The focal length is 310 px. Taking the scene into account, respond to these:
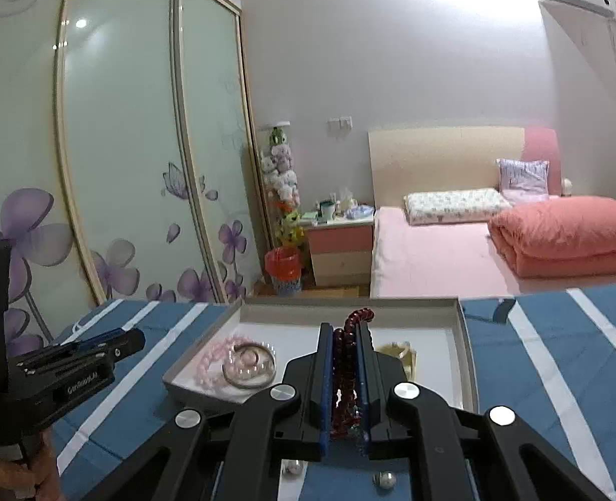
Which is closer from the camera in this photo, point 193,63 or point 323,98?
point 193,63

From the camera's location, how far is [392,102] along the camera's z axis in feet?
6.520

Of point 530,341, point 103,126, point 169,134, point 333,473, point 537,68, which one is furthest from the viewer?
point 537,68

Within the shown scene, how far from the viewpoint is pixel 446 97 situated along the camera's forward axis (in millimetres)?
1868

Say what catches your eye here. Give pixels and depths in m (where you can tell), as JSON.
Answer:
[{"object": "tray", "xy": [465, 355], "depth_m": 0.287}, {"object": "dark red bead bracelet", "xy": [345, 365]}]

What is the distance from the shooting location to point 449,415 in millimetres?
62

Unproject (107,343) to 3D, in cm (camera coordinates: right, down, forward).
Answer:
(-14.7, 6.5, 18.2)

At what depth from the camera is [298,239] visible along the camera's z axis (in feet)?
7.410

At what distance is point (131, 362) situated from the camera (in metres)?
0.399

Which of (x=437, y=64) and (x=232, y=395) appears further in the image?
(x=437, y=64)

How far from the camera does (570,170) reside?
1.727 meters

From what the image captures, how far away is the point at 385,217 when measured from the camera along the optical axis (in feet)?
6.496

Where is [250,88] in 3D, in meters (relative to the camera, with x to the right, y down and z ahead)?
(-0.482, -1.276, 2.190)

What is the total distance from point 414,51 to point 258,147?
1.378 m

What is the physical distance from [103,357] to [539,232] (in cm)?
123.6

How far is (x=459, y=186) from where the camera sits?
1974 mm

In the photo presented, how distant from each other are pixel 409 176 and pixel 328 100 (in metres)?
0.819

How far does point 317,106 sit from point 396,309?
207.3cm
